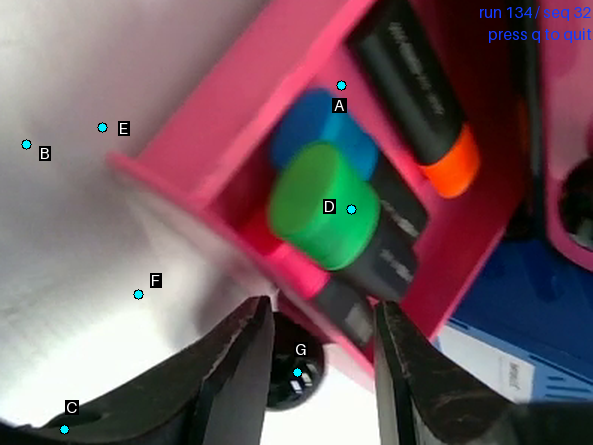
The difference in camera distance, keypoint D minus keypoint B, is 2.7 centimeters.
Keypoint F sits 16.2 centimeters from the camera.
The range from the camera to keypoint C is 6.8 centimeters.
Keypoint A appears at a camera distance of 17.8 centimeters.
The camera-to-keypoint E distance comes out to 13.7 centimeters.
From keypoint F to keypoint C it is 9.5 centimeters.
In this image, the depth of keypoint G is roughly 17.9 centimeters.
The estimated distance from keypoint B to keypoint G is 10.0 centimeters.
